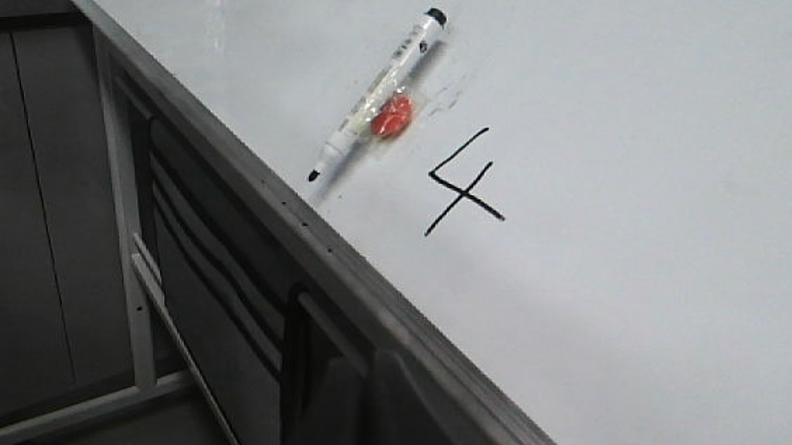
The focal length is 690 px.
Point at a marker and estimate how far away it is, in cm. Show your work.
Location: (430, 25)
Edges: (312, 180), (441, 12)
Span in the image = sqrt((441 - 312)^2 + (180 - 12)^2) = 212 px
Physical span: about 13.3 cm
Distance from the camera = focal length * physical span / span in the image = 690 * 13.3 / 212 = 43.3 cm
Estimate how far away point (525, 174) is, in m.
0.348
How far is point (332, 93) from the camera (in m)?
0.472
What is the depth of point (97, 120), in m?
1.060
